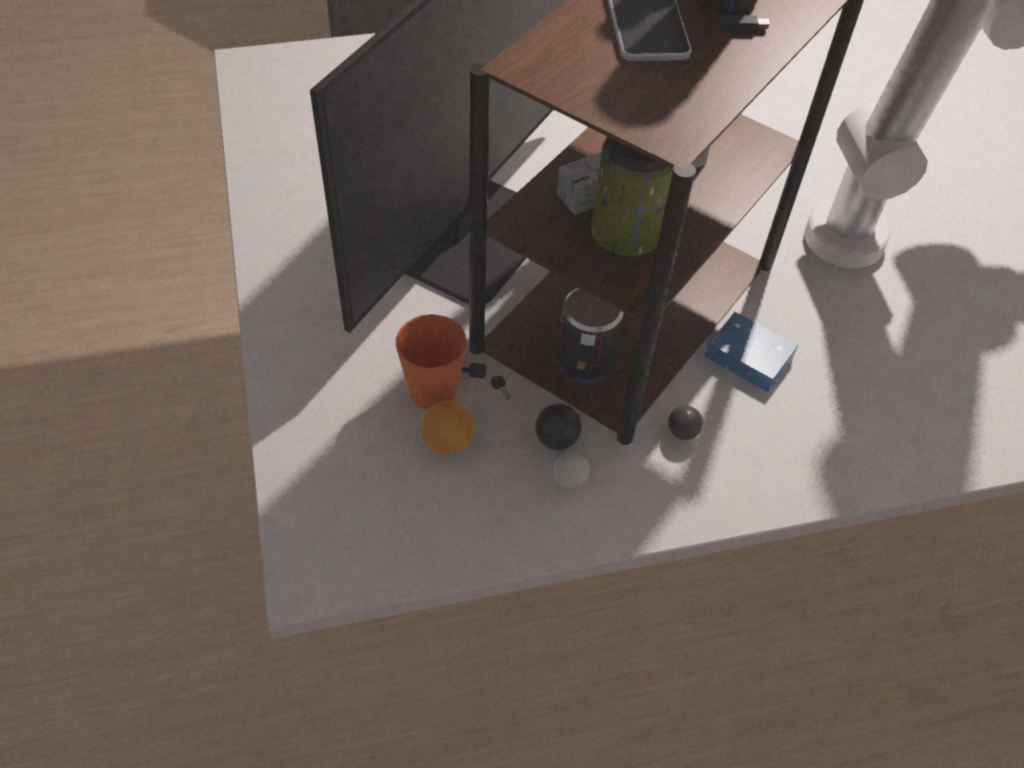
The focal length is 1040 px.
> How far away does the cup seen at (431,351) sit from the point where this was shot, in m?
1.30 metres
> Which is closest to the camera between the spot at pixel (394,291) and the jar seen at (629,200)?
the jar seen at (629,200)
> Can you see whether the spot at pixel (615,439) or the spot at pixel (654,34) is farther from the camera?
the spot at pixel (615,439)
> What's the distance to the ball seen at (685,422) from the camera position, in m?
1.25 metres
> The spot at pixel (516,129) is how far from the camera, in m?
1.43 metres
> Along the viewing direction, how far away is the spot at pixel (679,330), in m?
1.38 metres
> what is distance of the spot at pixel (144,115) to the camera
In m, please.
2.89 metres
